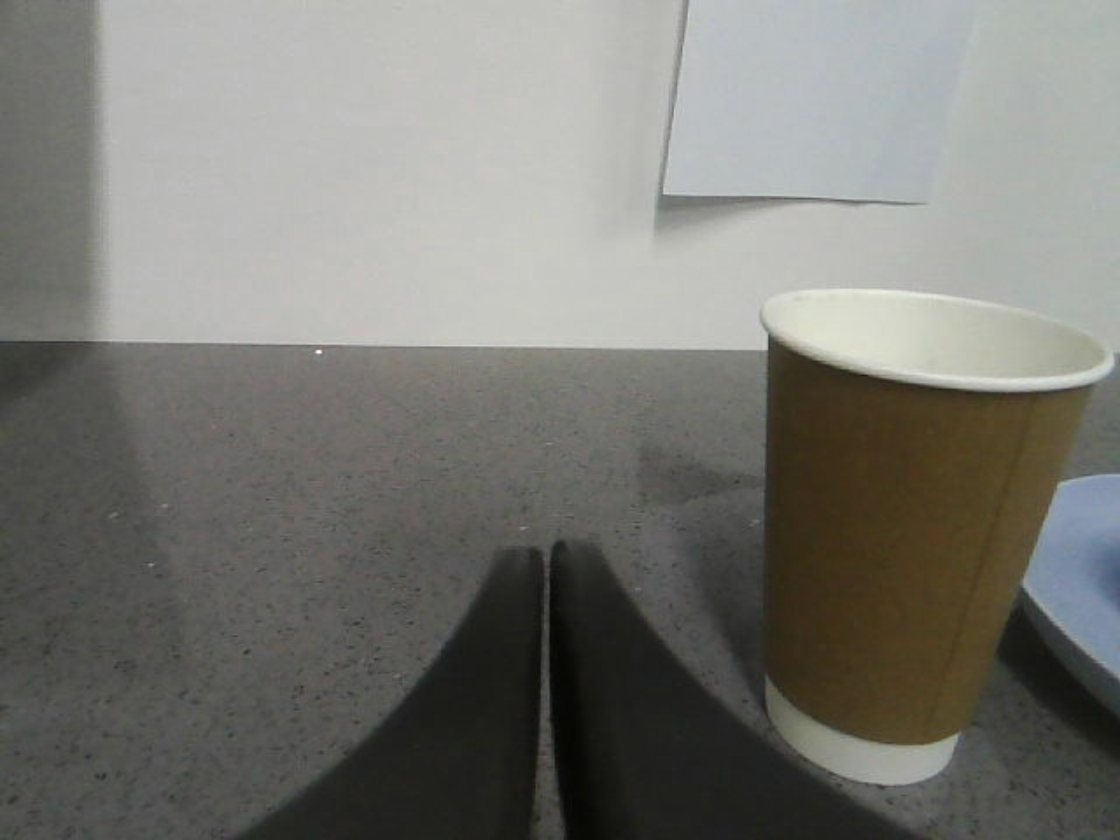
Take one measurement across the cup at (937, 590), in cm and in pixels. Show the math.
True size ≈ 14.4 cm
Edges: (937, 296), (937, 772)
Size in the image = 772 - 296 = 476 px
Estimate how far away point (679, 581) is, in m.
0.351
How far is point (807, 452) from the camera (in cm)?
23.5
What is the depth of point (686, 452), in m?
0.475
